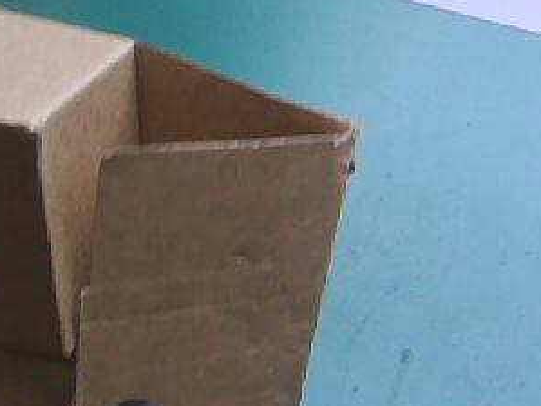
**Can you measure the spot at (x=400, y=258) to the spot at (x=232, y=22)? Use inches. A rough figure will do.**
Around 10 inches.

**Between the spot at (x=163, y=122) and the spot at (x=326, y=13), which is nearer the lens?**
The spot at (x=163, y=122).

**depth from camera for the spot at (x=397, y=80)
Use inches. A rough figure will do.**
Around 26 inches.

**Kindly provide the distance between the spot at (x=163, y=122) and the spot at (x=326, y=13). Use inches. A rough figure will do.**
Around 13 inches.

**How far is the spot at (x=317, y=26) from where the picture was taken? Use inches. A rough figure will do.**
Around 28 inches.

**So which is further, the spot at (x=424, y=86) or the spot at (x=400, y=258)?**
The spot at (x=424, y=86).

